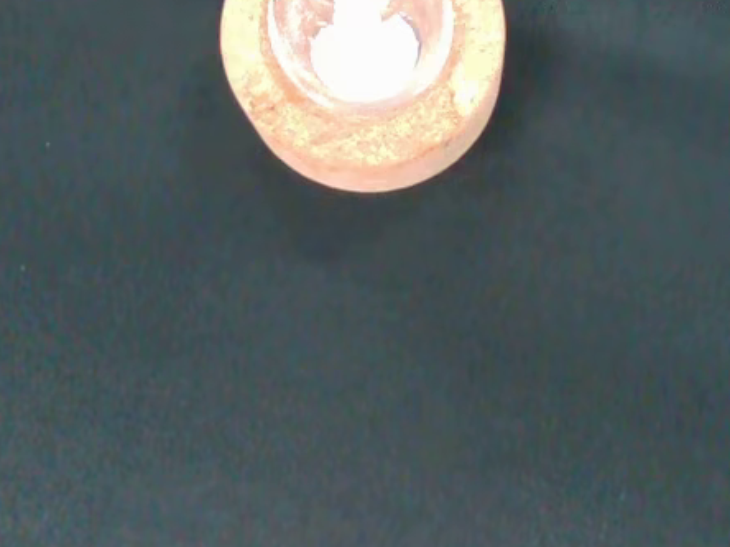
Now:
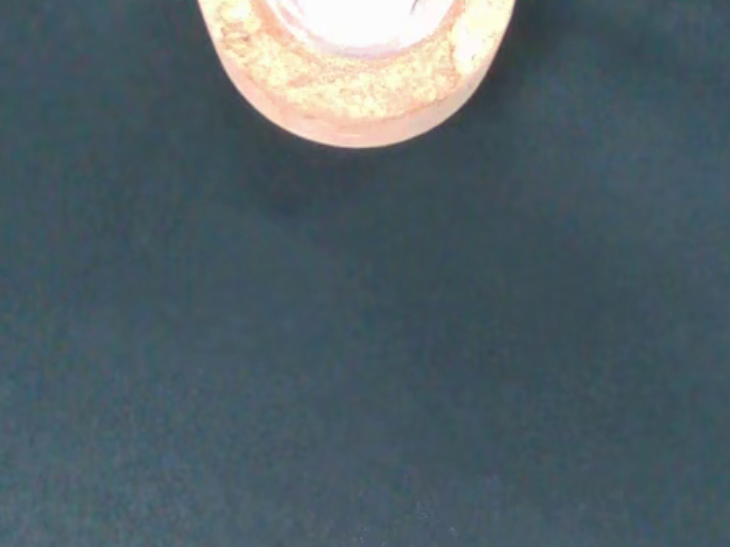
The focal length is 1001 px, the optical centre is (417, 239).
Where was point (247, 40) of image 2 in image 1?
[273, 109]
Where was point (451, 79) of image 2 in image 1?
[454, 121]
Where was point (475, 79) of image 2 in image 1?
[480, 119]
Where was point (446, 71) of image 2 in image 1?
[449, 115]
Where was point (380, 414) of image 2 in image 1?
[427, 429]
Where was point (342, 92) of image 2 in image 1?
[359, 144]
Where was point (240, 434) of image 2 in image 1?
[304, 458]
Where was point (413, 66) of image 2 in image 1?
[419, 114]
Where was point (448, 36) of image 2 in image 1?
[447, 84]
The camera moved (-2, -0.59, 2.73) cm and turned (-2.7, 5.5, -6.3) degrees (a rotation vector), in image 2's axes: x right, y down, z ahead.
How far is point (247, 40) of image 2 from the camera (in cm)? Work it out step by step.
Match in image 1: (273, 109)
Lens distortion: small
With the camera's turn undone = (273, 109) rotated by (2.7, -5.5, 6.3) degrees = (190, 37)
Parallax in x = 190 - 247 = -57 px
Pixels from centre = 190 - 417 = -227 px
Depth = (focal length · move right - pixels from centre · move ahead) / parallax = (1001 · (-2) - (-227) · 2.73) / (-57) = (-2002 - (-619.71)) / (-57) = -1382.29 / (-57) = 24.3 cm
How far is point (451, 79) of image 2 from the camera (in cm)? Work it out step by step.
Match in image 1: (454, 121)
Lens distortion: small
With the camera's turn undone = (454, 121) rotated by (2.7, -5.5, 6.3) degrees = (373, 72)
Parallax in x = 373 - 451 = -78 px
Pixels from centre = 373 - 417 = -44 px
Depth = (focal length · move right - pixels from centre · move ahead) / parallax = (1001 · (-2) - (-44) · 2.73) / (-78) = (-2002 - (-120.12)) / (-78) = -1881.88 / (-78) = 24.1 cm
